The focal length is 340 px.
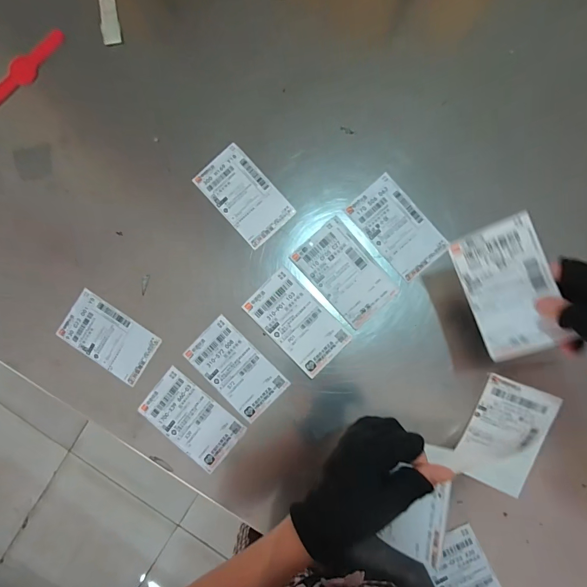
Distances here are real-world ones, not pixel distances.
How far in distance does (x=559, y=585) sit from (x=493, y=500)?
0.416 ft

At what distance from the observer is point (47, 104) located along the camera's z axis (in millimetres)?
511

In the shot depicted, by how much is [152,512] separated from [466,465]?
4.025 feet

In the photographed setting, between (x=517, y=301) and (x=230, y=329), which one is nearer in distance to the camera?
(x=517, y=301)

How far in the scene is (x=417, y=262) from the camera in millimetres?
459

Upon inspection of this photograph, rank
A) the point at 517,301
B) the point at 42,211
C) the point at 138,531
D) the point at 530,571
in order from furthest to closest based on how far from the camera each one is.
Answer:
the point at 138,531, the point at 42,211, the point at 530,571, the point at 517,301

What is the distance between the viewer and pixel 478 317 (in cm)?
37.2

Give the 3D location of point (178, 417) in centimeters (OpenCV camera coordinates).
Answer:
(-15.3, 16.9, 44.3)

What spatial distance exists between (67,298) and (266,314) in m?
0.273

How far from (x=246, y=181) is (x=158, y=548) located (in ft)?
4.374

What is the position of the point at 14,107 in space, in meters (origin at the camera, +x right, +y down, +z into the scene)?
(-0.386, -0.250, 0.510)

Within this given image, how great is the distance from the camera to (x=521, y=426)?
15.35 inches

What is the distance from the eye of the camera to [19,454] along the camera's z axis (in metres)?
1.201

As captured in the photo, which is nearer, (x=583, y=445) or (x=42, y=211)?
(x=583, y=445)

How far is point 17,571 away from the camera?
1.121 m

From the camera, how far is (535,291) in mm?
345

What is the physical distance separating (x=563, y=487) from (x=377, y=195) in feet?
1.453

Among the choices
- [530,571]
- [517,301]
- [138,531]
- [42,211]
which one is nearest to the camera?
[517,301]

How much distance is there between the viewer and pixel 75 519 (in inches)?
45.88

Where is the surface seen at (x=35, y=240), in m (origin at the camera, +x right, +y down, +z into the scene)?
(-0.347, -0.065, 0.475)

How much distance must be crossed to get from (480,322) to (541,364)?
142mm

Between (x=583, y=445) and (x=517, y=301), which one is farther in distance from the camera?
(x=583, y=445)

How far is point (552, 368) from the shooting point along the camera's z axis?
429 mm
